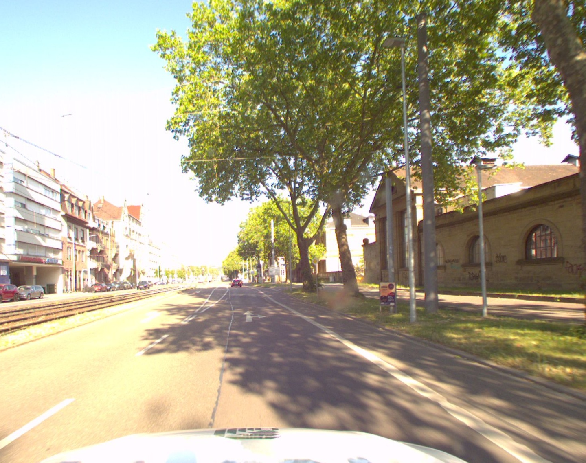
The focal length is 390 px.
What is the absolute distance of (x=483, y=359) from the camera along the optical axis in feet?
24.9

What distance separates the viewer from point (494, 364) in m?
7.16

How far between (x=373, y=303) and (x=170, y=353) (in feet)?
44.1

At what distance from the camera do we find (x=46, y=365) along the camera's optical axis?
6338mm

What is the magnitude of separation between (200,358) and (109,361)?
1717mm

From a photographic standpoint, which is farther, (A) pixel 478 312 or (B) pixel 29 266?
(B) pixel 29 266

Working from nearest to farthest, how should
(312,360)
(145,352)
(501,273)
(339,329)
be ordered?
(312,360), (145,352), (339,329), (501,273)

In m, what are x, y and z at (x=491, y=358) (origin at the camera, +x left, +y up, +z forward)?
(-3.56, -2.30, 7.52)

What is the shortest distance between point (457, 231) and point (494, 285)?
17.1ft

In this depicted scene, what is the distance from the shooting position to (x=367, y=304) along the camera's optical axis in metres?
19.2

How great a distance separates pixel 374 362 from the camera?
7.27 meters

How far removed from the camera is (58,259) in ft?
174

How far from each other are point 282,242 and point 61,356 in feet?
185

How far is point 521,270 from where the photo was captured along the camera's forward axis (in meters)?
23.7

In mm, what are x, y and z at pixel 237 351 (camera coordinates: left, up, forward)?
(1211, -2523, 8105)

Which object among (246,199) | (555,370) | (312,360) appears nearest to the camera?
(555,370)

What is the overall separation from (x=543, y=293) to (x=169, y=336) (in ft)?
52.6

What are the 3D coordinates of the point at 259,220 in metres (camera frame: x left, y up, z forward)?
(5.95, 1.67, 65.97)

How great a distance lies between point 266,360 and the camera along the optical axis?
719 centimetres

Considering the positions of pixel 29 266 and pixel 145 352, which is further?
pixel 29 266

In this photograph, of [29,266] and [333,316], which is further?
[29,266]

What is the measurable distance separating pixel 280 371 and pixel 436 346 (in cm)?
445

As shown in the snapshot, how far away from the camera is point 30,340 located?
8766 mm
